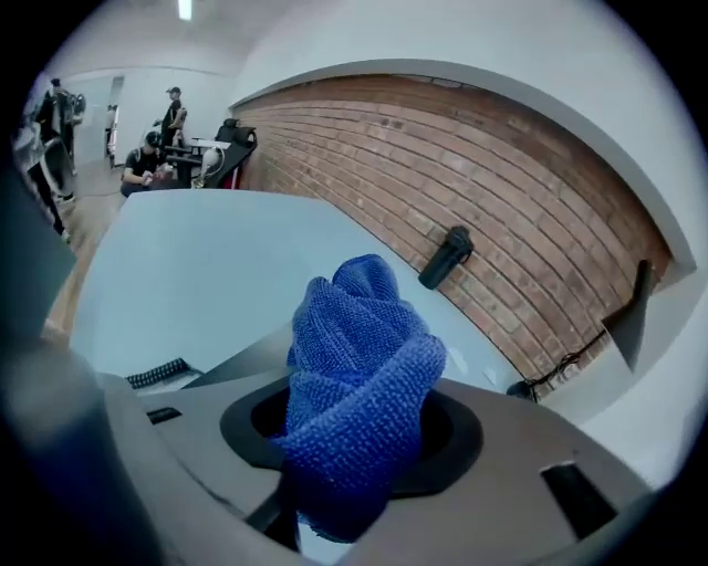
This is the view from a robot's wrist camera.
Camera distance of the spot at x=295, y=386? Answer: I'd say 2.6 in.
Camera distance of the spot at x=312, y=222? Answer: I'd say 20.5 in.
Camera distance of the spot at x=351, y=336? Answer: I'd say 3.1 in.
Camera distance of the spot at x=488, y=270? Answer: I'd say 17.2 in.
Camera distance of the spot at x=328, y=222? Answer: I'd say 22.6 in.
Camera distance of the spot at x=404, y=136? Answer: I'd say 19.9 in.
